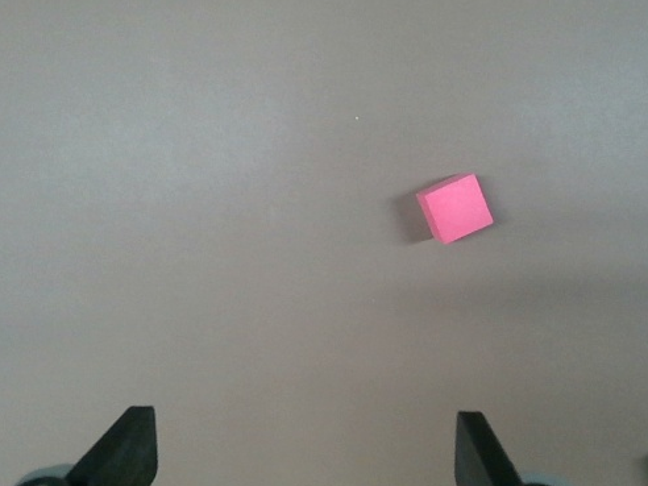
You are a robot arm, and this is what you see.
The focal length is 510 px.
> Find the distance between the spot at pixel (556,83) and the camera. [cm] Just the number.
58.8
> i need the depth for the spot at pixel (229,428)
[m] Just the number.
0.662
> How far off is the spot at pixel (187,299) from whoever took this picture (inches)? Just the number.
25.2
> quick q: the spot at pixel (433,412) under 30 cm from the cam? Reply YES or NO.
NO.
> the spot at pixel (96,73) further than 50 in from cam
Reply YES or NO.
NO.
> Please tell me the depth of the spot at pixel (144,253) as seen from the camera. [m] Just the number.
0.634
